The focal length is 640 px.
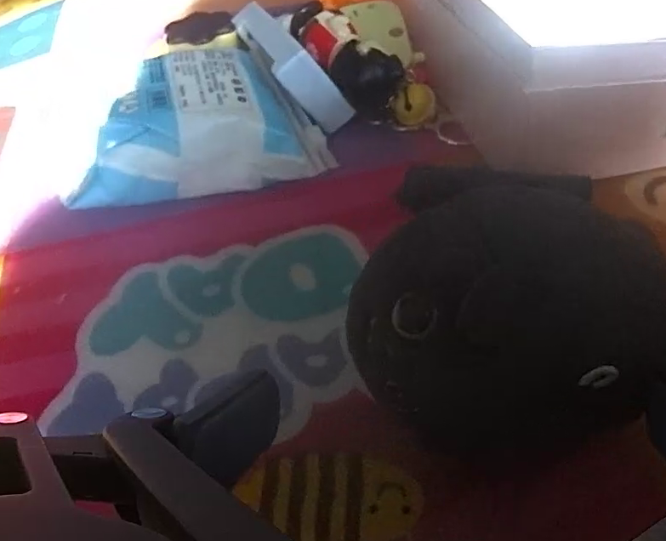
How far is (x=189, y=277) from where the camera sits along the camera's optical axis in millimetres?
238

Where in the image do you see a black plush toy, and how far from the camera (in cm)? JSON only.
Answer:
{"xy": [509, 310], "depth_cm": 11.9}

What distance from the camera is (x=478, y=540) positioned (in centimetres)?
15.7

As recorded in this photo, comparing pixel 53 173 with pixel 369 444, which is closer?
pixel 369 444

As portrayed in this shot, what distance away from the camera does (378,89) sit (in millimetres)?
284

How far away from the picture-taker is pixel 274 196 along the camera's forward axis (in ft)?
0.888

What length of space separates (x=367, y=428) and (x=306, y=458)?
0.021 meters

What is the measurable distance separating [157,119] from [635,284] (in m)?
0.191

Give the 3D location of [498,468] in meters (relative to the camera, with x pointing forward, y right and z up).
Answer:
(0.172, 0.045, -0.057)

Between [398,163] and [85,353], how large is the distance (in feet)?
0.510

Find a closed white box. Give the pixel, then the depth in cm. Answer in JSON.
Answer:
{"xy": [611, 46], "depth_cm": 21.7}

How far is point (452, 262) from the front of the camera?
12.5 centimetres

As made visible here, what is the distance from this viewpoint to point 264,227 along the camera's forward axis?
257 millimetres

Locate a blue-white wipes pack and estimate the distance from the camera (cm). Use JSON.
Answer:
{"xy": [203, 122], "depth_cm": 24.6}

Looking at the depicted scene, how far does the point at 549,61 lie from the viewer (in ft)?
0.714

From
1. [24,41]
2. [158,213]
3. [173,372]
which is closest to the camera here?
[173,372]

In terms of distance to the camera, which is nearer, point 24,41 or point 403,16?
point 403,16

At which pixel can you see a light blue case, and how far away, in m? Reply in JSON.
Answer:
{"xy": [297, 71], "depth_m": 0.273}

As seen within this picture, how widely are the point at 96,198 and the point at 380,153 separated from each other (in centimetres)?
12.8

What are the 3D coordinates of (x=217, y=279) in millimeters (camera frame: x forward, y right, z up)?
(237, -44, -4)

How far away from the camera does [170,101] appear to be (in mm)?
248
